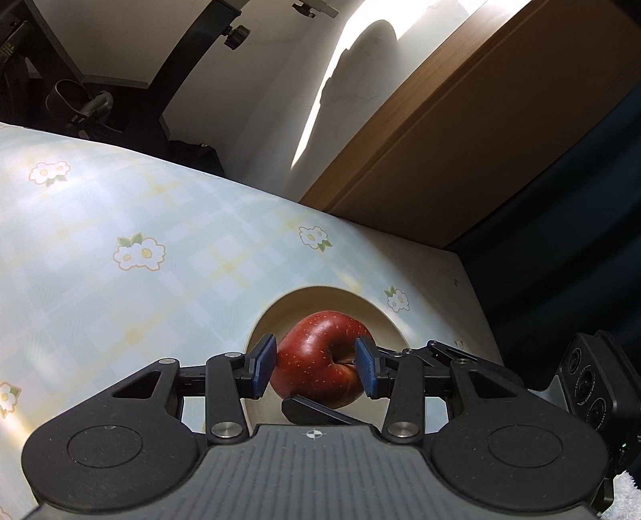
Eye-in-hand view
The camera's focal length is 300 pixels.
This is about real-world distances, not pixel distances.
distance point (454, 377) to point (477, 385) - 0.009 m
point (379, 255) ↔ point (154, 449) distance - 0.374 m
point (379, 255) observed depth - 0.398 m
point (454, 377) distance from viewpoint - 0.085 m
